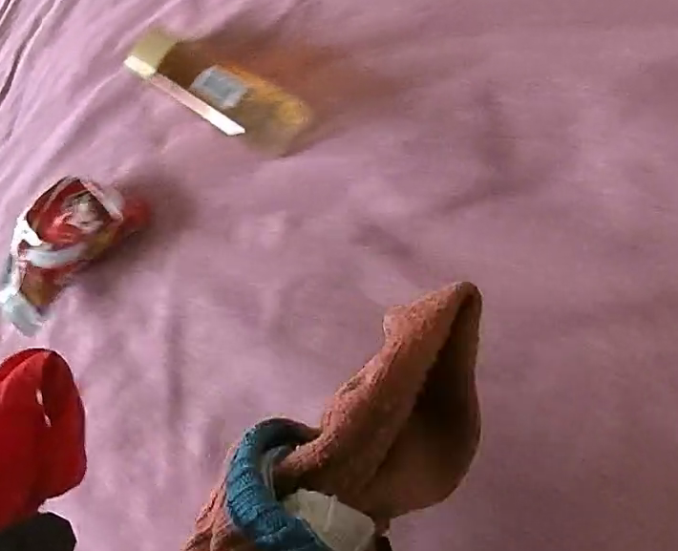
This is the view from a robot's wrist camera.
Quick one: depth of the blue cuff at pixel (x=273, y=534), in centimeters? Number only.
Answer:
9.2
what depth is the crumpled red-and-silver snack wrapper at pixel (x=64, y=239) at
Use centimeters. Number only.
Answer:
27.6
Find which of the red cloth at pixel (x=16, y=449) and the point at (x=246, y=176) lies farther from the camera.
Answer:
point at (x=246, y=176)
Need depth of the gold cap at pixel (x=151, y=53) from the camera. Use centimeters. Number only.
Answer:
29.1
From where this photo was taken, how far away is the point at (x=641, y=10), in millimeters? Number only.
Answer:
219
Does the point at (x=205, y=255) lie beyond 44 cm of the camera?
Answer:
no
